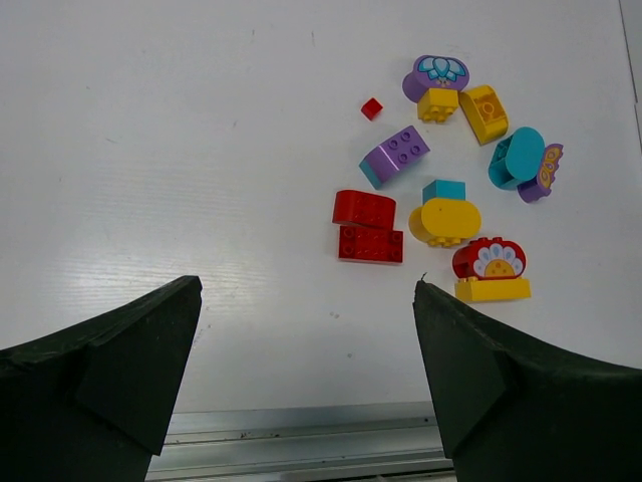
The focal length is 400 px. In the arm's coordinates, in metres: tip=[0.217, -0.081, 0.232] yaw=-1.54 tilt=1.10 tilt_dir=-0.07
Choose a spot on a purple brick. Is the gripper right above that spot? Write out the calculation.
Purple brick: pixel (399, 151)
Going straight down, the gripper lands at: (267, 311)
Offset right in the picture ≈ 0.117 m
Offset up in the picture ≈ 0.150 m
Picture right, in the arm's axes = (cos(yaw), sin(yaw)) = (cos(-1.54), sin(-1.54)) = (0.031, -1.000)
Picture up, in the arm's axes = (-sin(yaw), cos(yaw)) = (1.000, 0.031)
Move = offset right × picture right + offset up × picture up = 0.117 × (0.031, -1.000) + 0.150 × (1.000, 0.031) = (0.154, -0.112) m
Goal = tip + move = (0.217, -0.081) + (0.154, -0.112) = (0.371, -0.193) m
Length of the move = √(0.154² + (-0.112)²) = 0.190 m
Lined up (within 0.02 m)? 0.190 ≥ 0.02, so no
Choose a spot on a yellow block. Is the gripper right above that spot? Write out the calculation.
Yellow block: pixel (483, 107)
Going straight down, the gripper lands at: (267, 311)
Offset right in the picture ≈ 0.221 m
Offset up in the picture ≈ 0.217 m
Picture right, in the arm's axes = (cos(yaw), sin(yaw)) = (cos(-1.54), sin(-1.54)) = (0.031, -1.000)
Picture up, in the arm's axes = (-sin(yaw), cos(yaw)) = (1.000, 0.031)
Move = offset right × picture right + offset up × picture up = 0.221 × (0.031, -1.000) + 0.217 × (1.000, 0.031) = (0.224, -0.214) m
Goal = tip + move = (0.217, -0.081) + (0.224, -0.214) = (0.441, -0.295) m
Length of the move = √(0.224² + (-0.214)²) = 0.310 m
Lined up (within 0.02 m)? 0.310 ≥ 0.02, so no
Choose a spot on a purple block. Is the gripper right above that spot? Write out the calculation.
Purple block: pixel (433, 72)
Going straight down, the gripper lands at: (267, 311)
Offset right in the picture ≈ 0.160 m
Offset up in the picture ≈ 0.244 m
Picture right, in the arm's axes = (cos(yaw), sin(yaw)) = (cos(-1.54), sin(-1.54)) = (0.031, -1.000)
Picture up, in the arm's axes = (-sin(yaw), cos(yaw)) = (1.000, 0.031)
Move = offset right × picture right + offset up × picture up = 0.160 × (0.031, -1.000) + 0.244 × (1.000, 0.031) = (0.249, -0.152) m
Goal = tip + move = (0.217, -0.081) + (0.249, -0.152) = (0.466, -0.233) m
Length of the move = √(0.249² + (-0.152)²) = 0.292 m
Lined up (within 0.02 m)? 0.292 ≥ 0.02, so no
